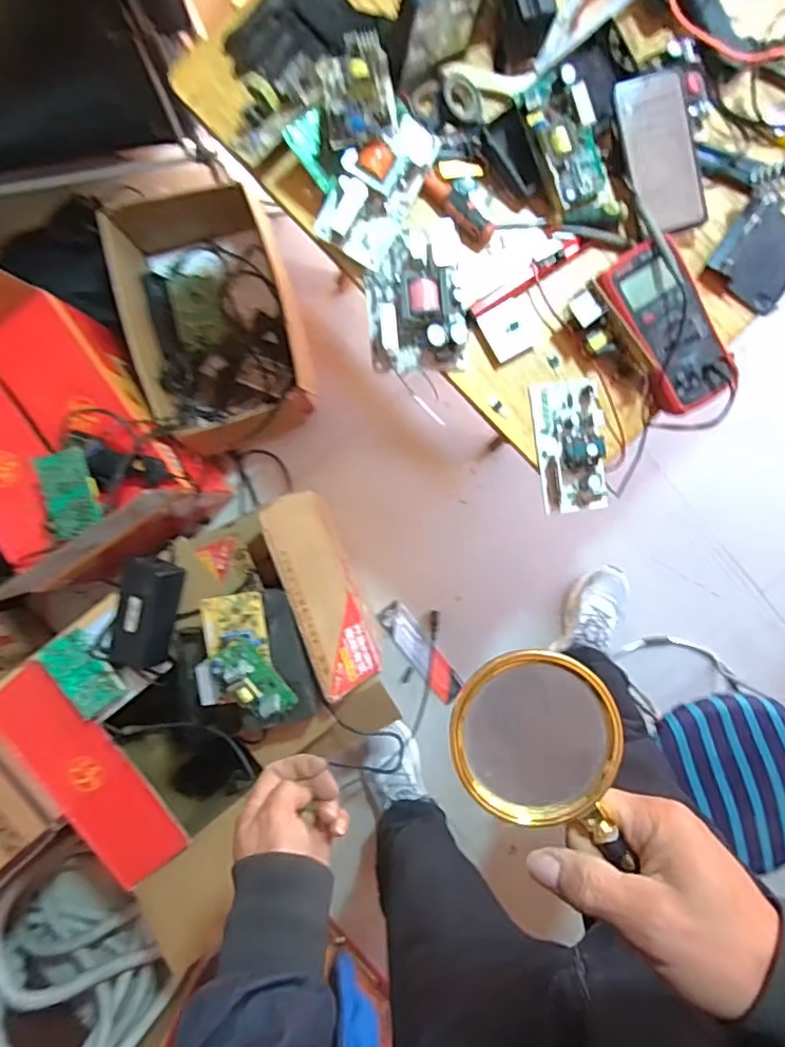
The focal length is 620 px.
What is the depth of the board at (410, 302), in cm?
68.8
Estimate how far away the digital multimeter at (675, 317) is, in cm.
68.4
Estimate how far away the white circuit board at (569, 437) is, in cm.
69.9
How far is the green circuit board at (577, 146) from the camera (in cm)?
67.1
